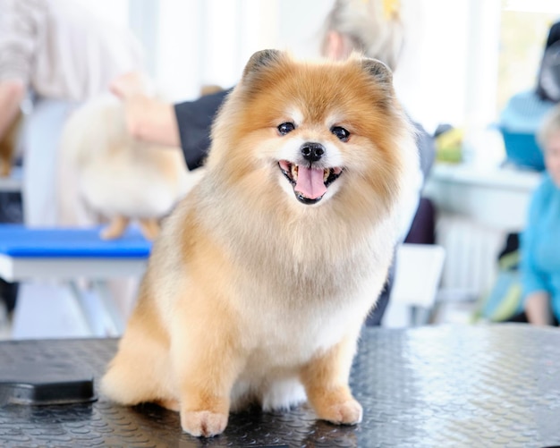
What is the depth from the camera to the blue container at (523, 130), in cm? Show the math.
Edge pixels: (530, 90), (518, 166)
Physical size across the line of sight ≈ 31.2 cm
Apparent size = √((530 − 518)² + (166 − 90)²) = 77 px
Focal length ≈ 810 px
Depth = focal length × physical size / apparent size = 810 × 31.2 / 77 = 328.2 cm
